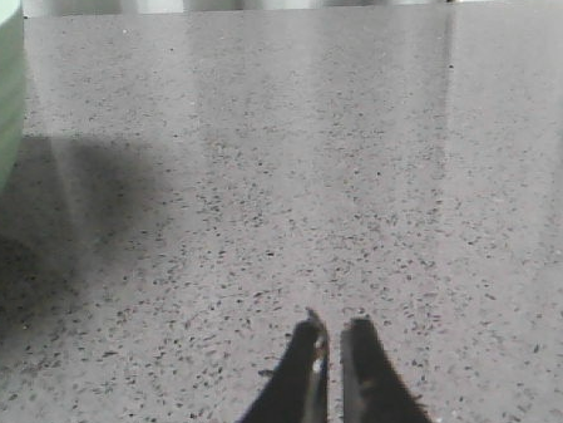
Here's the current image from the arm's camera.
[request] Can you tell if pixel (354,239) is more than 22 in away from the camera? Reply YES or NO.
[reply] NO
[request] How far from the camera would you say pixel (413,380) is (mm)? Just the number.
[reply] 191
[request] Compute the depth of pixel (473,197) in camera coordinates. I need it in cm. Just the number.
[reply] 28.3
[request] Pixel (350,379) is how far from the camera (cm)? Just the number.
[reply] 9.0
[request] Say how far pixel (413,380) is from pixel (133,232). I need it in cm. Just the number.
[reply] 14.2
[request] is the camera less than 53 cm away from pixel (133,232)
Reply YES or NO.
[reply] YES
